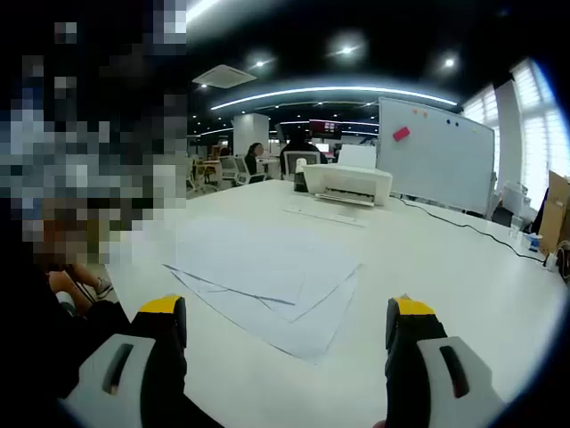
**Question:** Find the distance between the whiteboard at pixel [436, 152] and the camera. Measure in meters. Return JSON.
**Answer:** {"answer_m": 0.801}

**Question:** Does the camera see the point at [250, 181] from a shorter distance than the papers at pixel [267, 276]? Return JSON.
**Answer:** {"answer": false}

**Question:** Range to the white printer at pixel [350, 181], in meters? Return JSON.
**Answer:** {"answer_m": 0.810}

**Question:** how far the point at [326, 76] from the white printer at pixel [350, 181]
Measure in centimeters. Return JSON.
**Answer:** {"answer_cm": 355.0}

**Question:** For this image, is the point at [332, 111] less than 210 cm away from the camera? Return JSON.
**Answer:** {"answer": false}

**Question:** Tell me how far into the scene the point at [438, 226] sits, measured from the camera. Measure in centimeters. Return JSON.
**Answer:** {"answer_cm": 55.1}

